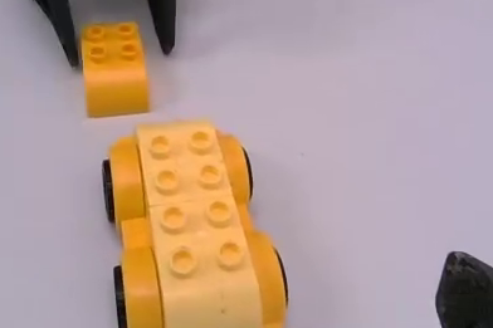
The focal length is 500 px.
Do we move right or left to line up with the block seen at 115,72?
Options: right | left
left

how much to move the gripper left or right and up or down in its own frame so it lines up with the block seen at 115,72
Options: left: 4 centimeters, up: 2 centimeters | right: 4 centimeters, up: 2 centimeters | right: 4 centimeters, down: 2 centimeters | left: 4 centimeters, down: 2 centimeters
left: 4 centimeters, down: 2 centimeters

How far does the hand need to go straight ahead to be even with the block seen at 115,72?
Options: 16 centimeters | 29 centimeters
16 centimeters

